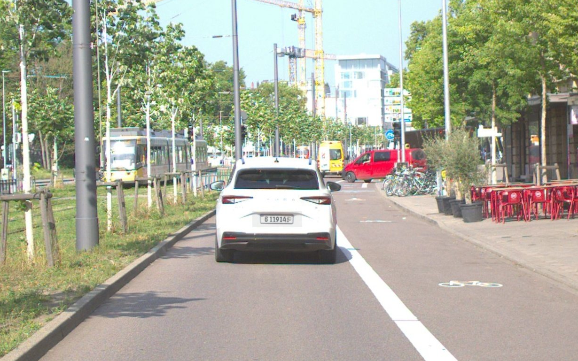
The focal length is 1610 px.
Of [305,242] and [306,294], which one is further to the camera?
[305,242]

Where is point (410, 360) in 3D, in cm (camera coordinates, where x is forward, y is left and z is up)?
(1256, -94, -140)

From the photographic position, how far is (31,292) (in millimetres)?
17211

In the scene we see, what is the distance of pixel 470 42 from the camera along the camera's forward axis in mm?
50053

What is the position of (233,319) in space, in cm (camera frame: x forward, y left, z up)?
(1540, 53, -133)

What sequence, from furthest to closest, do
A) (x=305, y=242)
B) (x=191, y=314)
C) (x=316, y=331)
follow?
1. (x=305, y=242)
2. (x=191, y=314)
3. (x=316, y=331)

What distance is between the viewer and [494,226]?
111 ft

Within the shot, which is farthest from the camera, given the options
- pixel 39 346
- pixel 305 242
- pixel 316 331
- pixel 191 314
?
pixel 305 242

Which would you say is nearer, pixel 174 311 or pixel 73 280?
pixel 174 311

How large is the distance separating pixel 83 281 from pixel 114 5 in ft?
42.8

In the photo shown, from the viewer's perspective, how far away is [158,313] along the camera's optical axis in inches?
626

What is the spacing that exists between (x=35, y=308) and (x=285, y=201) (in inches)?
311

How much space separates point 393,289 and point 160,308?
143 inches

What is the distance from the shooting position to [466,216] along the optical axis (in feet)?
122

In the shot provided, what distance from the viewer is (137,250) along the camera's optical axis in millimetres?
25121

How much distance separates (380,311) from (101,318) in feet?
9.79

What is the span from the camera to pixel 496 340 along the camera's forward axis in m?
14.1

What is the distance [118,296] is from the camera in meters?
17.5

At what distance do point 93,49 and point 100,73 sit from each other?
401 millimetres

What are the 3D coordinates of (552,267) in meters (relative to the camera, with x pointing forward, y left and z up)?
(22.64, -3.70, -1.21)

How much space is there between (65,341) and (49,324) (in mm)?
492

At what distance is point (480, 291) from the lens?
62.0ft

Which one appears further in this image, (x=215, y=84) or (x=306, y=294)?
(x=215, y=84)
